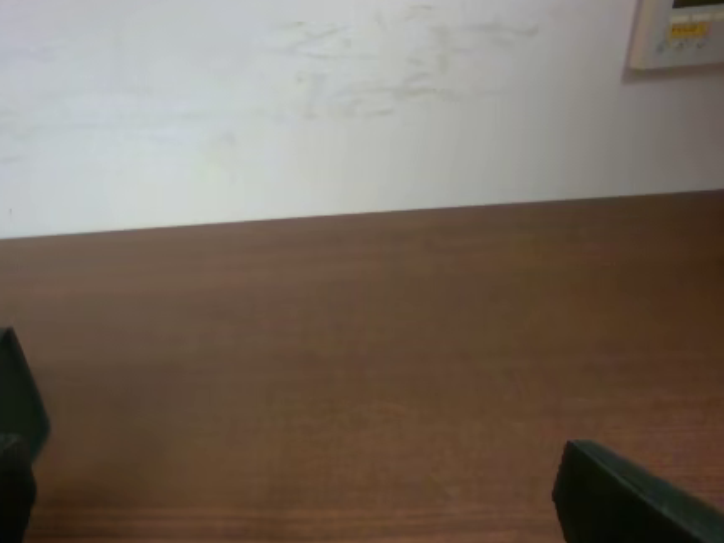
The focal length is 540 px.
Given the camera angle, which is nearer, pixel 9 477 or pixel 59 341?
pixel 9 477

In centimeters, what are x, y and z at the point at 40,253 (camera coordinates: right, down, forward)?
(-35.8, -2.0, 56.3)

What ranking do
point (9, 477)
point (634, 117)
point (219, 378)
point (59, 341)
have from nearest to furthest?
point (9, 477) < point (219, 378) < point (59, 341) < point (634, 117)

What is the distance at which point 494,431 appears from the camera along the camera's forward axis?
0.34m

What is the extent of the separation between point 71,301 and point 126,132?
0.20 meters

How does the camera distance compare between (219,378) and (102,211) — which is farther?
(102,211)

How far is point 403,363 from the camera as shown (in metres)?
0.40

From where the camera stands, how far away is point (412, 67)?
567 mm

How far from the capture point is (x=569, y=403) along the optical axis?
0.36 m

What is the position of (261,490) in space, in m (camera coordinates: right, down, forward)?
(-0.056, 0.122, 0.299)

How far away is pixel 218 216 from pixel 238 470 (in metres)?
0.37

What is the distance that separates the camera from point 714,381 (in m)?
0.38

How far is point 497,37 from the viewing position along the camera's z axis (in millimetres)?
565

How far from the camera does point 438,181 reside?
0.63m

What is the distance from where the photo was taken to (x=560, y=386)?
1.234ft

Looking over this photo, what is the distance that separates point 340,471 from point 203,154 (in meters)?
0.40

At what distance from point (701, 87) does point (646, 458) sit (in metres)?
0.46

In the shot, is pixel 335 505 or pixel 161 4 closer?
pixel 335 505

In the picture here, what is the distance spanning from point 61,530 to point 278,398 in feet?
0.49

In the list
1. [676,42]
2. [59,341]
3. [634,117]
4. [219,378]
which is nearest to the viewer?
[219,378]

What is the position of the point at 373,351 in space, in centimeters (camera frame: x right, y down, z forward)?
(0.7, 6.0, 41.0)

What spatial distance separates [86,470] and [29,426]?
45 mm

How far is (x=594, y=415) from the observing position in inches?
13.97
